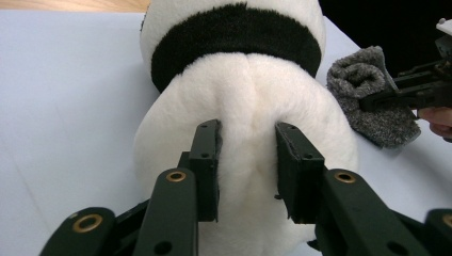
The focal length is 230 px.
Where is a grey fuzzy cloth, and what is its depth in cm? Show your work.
Location: (358, 77)
Opposite edges: (348, 56), (394, 147)
Span in the image = √((394 - 348)² + (147 - 56)²) = 102 px
Physical span ≈ 14.6 cm
Distance = focal length · physical span / span in the image = 230 · 14.6 / 102 = 32.9 cm
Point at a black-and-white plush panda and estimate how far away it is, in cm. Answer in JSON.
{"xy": [268, 30], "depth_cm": 13.5}
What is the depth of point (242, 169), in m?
0.097
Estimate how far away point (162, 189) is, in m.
0.064
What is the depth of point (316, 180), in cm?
7.8
